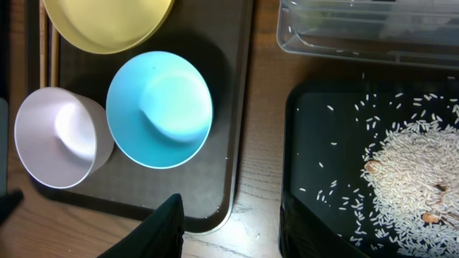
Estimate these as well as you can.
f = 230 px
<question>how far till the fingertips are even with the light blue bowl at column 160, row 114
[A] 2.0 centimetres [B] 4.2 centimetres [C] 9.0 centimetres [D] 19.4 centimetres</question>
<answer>[D] 19.4 centimetres</answer>
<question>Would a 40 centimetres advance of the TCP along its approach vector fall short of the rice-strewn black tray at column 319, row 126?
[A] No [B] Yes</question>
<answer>[A] No</answer>
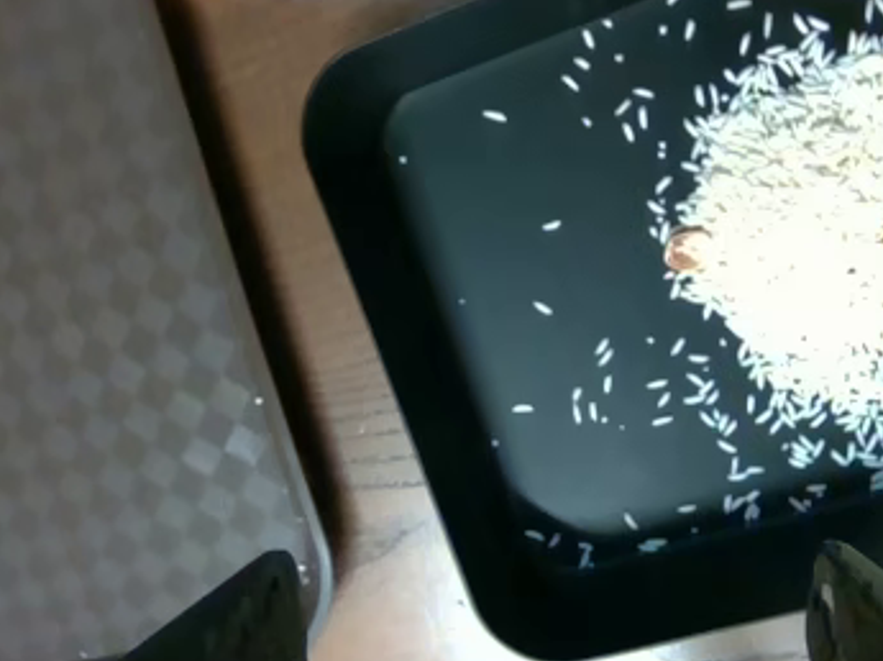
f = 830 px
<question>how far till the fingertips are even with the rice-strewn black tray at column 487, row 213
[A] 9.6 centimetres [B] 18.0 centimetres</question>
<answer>[B] 18.0 centimetres</answer>
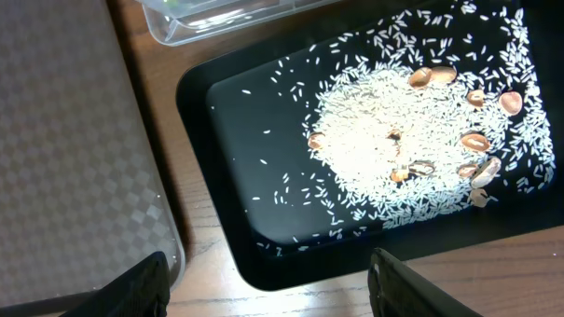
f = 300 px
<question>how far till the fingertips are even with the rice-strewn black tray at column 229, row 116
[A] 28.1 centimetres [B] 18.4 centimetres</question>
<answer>[B] 18.4 centimetres</answer>
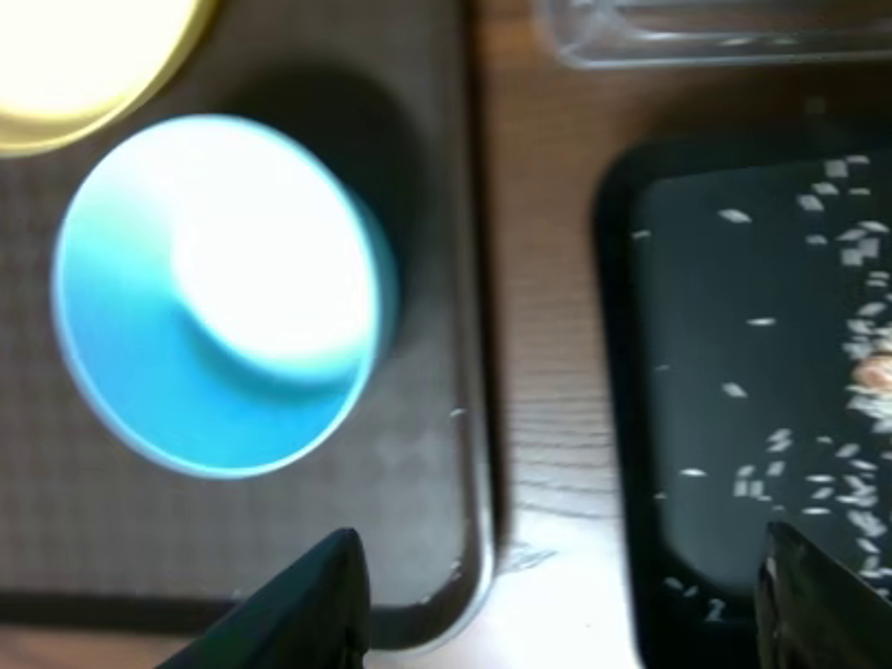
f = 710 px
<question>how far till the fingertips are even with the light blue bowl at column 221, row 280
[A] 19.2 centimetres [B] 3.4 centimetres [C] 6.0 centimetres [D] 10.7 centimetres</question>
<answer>[A] 19.2 centimetres</answer>
